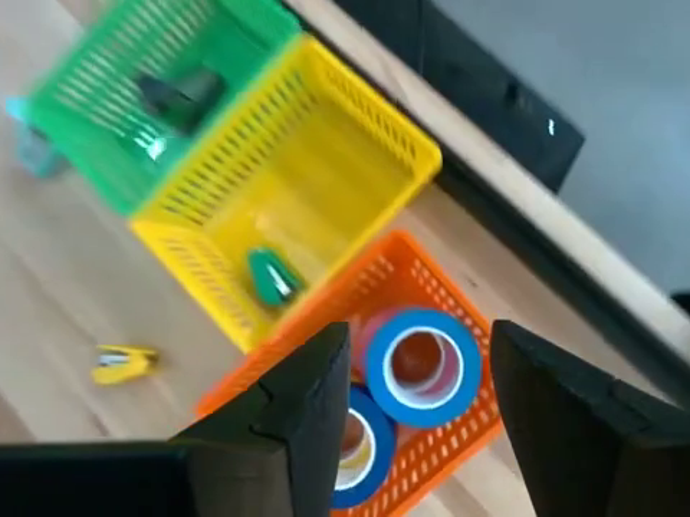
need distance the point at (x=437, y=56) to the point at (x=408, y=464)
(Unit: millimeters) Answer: Roughly 585 mm.
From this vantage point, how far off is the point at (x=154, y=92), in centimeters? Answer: Looks like 32.3 cm.
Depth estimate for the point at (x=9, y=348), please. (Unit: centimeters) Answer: Close to 35.5 cm.
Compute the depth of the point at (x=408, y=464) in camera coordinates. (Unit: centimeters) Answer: Looks like 25.3 cm.
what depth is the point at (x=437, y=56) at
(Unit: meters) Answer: Maybe 0.663 m.
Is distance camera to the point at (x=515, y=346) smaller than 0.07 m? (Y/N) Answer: N.
